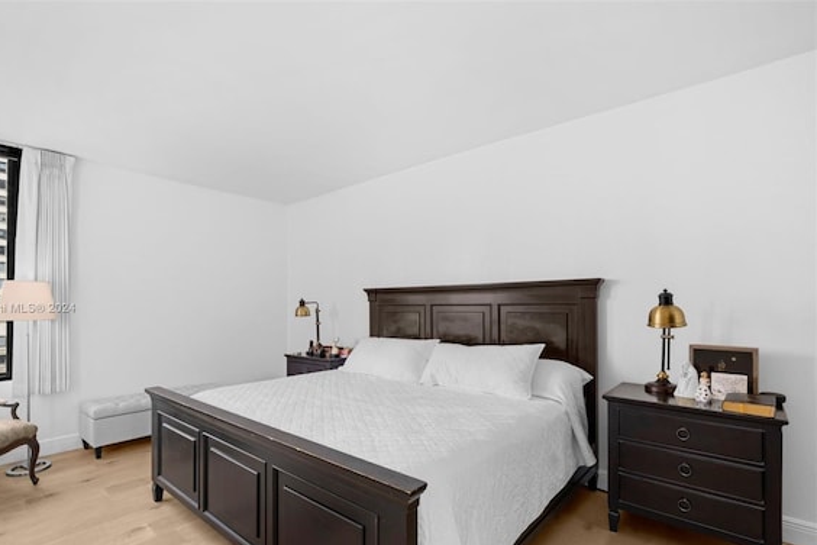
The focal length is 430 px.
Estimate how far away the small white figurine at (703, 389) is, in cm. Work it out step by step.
Edges: (706, 371), (702, 403)
Physical size ≈ 17.0 cm
Size in pixels = √((706 - 702)² + (403 - 371)²) = 32 px
Depth = focal length × physical size / size in pixels = 430 × 17.0 / 32 = 228.4 cm
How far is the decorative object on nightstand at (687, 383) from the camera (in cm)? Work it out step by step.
Edges: (691, 364), (684, 398)
Physical size ≈ 19.0 cm
Size in pixels = √((691 - 684)² + (398 - 364)²) = 35 px
Depth = focal length × physical size / size in pixels = 430 × 19.0 / 35 = 233.4 cm
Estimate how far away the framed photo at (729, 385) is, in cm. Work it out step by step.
Edges: (710, 385), (748, 385)
Physical size ≈ 20.7 cm
Size in pixels = 748 - 710 = 38 px
Depth = focal length × physical size / size in pixels = 430 × 20.7 / 38 = 234.2 cm
